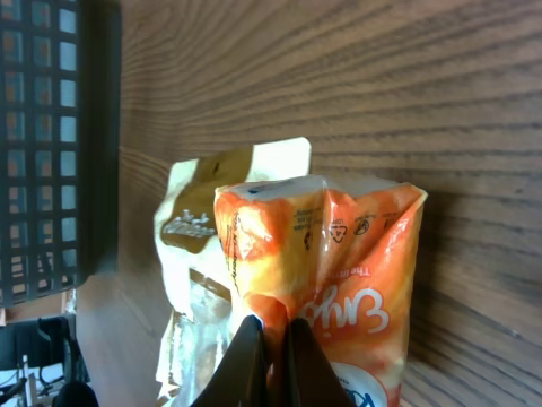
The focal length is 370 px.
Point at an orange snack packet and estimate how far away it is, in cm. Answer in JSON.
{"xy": [318, 233], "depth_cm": 9.0}
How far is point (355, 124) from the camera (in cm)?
14.3
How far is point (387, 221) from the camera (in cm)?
9.6
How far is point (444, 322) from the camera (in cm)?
11.6
